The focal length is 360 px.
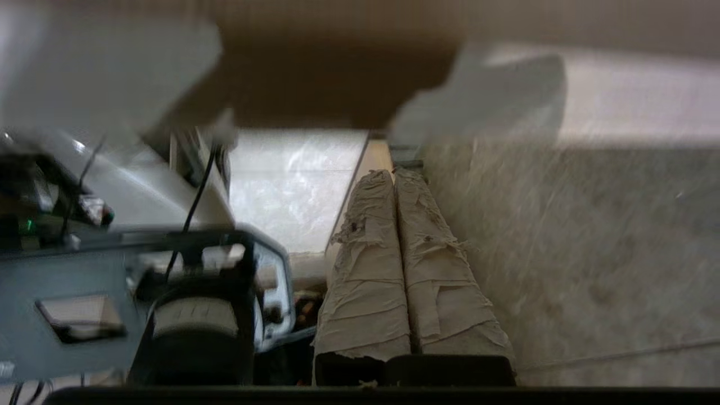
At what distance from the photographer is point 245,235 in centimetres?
28.7

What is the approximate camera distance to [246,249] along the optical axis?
0.942ft
